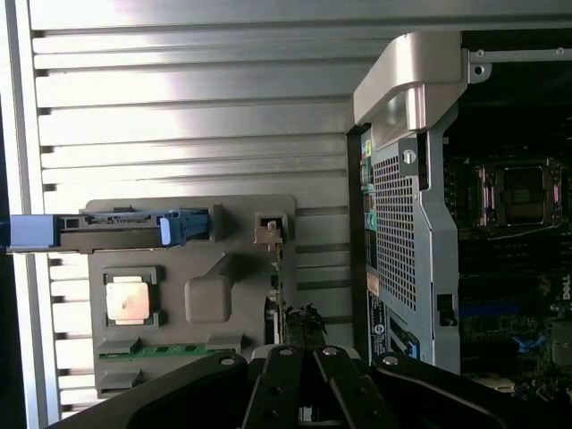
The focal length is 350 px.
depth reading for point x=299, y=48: 0.370 metres
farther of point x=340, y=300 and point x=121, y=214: point x=340, y=300
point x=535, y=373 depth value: 0.373 metres
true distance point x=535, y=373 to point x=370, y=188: 0.273 metres
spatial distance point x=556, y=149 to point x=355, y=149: 0.211 metres
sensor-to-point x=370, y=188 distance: 0.334 metres
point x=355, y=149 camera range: 0.359 metres
